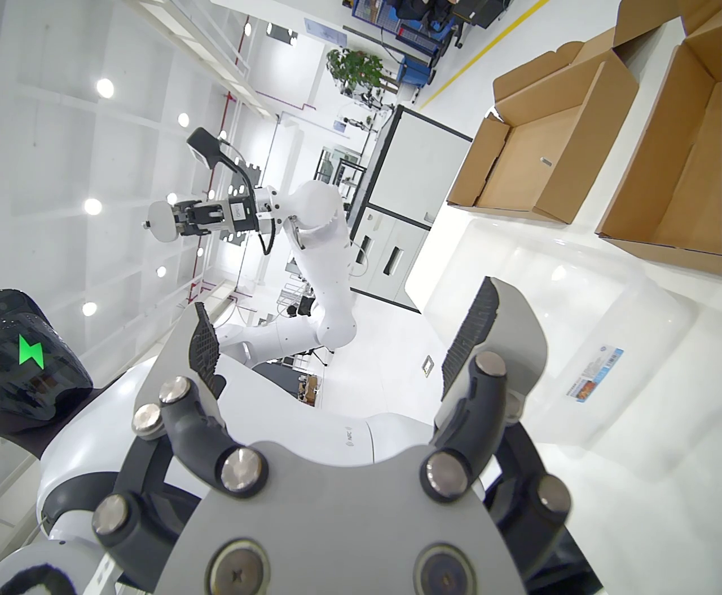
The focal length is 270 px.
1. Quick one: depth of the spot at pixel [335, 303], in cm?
55.5
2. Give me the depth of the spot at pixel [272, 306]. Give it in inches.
243.8
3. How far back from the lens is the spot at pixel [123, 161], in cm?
342.7
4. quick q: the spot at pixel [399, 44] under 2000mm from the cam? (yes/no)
No
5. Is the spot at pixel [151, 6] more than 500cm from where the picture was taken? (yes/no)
No
